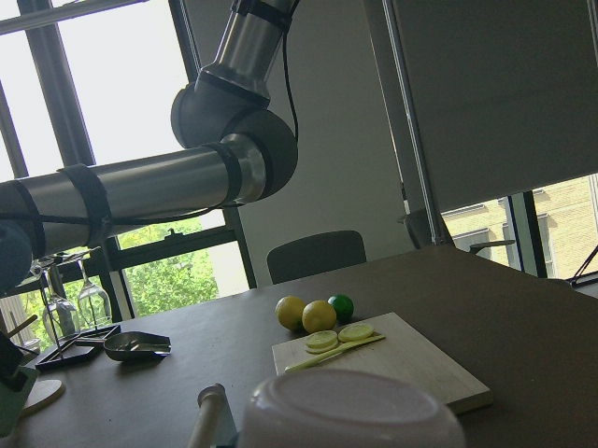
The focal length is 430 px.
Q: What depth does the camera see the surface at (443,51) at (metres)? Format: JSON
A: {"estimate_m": 2.460}
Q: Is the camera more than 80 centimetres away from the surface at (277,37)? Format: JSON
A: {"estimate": false}
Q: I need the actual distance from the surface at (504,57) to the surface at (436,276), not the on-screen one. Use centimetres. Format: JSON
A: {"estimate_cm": 200.3}
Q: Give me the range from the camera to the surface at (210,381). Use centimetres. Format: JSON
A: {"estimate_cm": 74.3}
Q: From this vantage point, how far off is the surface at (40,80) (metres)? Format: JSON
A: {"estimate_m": 2.470}
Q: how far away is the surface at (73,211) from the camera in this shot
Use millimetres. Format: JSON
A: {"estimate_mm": 421}
